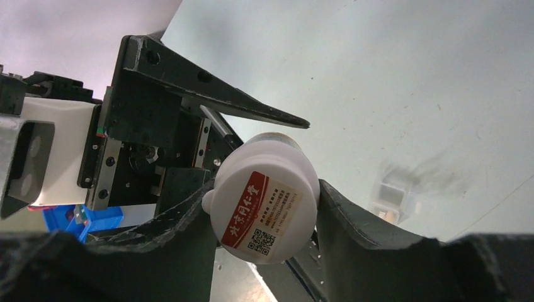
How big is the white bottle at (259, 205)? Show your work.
True size ≈ 4.7 cm
Opposite edges: (217, 237), (312, 167)
Apparent size = sqrt((312 - 217)^2 + (237 - 167)^2) = 118 px
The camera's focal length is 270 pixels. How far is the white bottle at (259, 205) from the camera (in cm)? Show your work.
Depth = focal length * true size / apparent size = 270 * 4.7 / 118 = 10.8 cm
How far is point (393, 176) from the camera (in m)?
0.366
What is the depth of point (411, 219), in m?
0.353
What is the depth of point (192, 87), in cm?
16.8
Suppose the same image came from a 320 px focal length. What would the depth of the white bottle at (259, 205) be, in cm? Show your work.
Depth = focal length * true size / apparent size = 320 * 4.7 / 118 = 12.7 cm
